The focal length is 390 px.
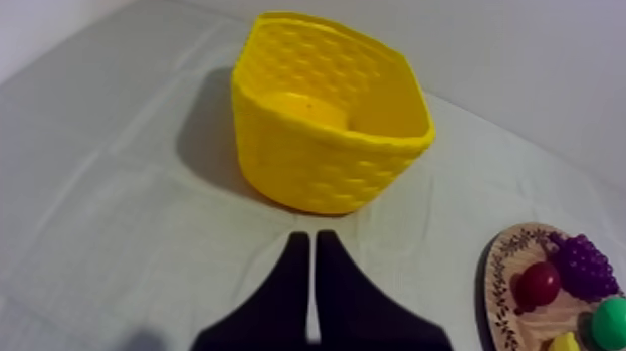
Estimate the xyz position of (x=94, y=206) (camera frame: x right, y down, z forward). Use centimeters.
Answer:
(-20.3, 2.9, 32.1)

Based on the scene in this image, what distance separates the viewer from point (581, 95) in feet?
2.015

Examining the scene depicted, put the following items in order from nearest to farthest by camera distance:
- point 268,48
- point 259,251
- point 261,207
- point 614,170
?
point 259,251
point 261,207
point 268,48
point 614,170

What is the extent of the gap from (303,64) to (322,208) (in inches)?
8.69

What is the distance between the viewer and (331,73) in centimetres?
51.6

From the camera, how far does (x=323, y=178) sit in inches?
13.80

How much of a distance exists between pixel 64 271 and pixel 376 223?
0.312m

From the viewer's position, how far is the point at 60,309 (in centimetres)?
23.9

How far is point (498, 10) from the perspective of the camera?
1.868 ft

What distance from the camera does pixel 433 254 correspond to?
1.323 ft

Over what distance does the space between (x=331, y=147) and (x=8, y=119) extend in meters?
0.384

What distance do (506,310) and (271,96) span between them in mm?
395

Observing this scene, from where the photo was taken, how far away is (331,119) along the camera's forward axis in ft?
1.698

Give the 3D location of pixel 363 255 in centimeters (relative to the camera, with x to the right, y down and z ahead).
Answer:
(5.0, 7.9, 37.7)

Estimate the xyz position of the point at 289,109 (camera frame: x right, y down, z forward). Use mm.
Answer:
(-30, -88, 510)

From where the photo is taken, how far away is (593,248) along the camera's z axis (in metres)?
0.418

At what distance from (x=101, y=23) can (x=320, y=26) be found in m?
0.391

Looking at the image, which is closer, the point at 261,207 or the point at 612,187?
the point at 261,207

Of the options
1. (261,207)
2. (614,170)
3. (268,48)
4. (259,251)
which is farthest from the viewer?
(614,170)

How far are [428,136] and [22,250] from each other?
37.8 centimetres

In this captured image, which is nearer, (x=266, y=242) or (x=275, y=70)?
(x=266, y=242)

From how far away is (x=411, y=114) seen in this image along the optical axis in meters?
0.405
